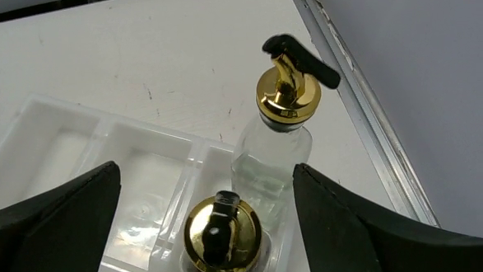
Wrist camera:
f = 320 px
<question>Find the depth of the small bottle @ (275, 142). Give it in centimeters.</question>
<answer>around 20.2 centimetres</answer>
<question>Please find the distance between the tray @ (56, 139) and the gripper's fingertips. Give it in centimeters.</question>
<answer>around 39.7 centimetres</answer>
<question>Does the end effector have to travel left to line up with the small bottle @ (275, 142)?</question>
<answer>no</answer>
